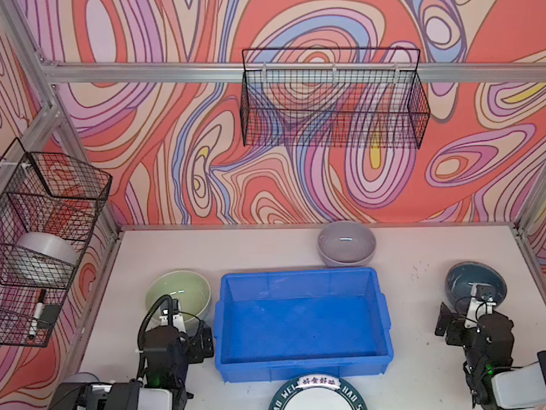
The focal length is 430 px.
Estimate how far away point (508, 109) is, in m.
1.028
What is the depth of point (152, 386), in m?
0.742
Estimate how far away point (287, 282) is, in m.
1.049
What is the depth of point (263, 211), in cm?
124.6
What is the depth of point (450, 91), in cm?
99.8
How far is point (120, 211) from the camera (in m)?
1.229
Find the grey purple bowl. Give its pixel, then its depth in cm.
(348, 243), 115.8 cm
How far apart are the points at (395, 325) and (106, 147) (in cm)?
83.9
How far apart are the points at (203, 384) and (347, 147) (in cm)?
68.1
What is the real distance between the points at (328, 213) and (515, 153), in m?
0.517
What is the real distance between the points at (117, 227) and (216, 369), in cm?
62.2
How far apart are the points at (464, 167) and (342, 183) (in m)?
0.332
